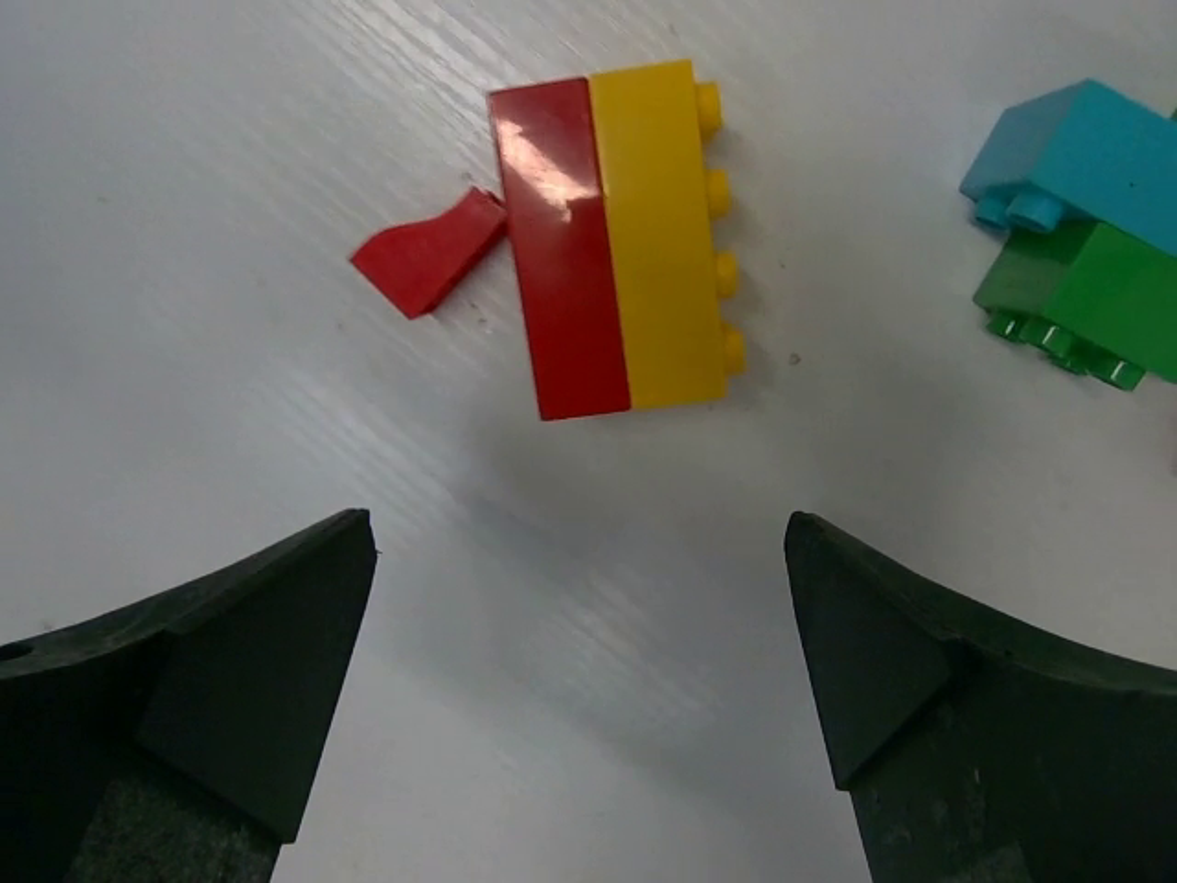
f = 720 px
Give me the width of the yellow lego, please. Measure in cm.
1.9cm.
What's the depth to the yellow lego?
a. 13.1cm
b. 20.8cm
a
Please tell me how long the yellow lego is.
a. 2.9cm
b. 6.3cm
b
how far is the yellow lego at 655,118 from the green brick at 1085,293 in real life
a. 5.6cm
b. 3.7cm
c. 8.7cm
c
